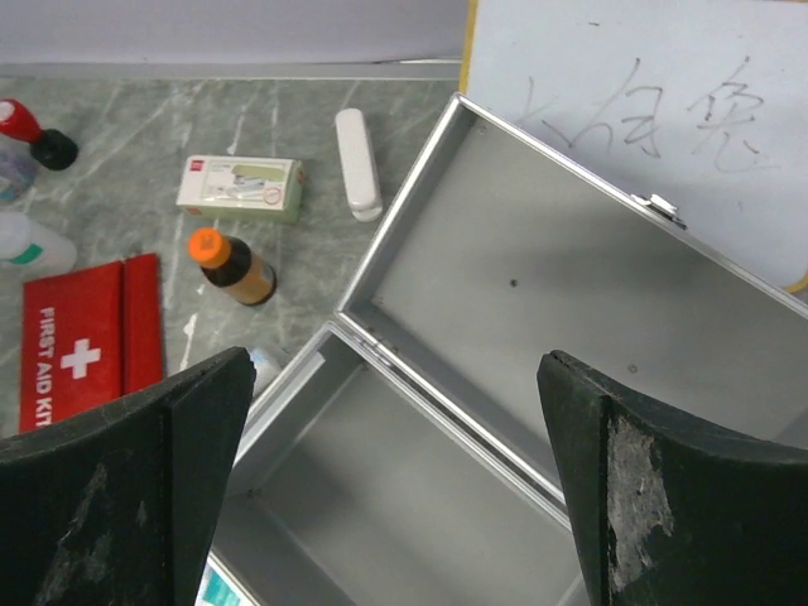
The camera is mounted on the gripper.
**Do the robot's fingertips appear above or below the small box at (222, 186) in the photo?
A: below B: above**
A: below

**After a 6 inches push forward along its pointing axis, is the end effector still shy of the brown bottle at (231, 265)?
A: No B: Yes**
B: Yes

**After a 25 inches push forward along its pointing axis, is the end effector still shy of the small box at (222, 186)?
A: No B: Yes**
A: No

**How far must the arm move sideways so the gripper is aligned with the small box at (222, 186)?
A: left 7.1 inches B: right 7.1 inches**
A: left 7.1 inches

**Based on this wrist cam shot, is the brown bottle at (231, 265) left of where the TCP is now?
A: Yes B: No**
A: Yes

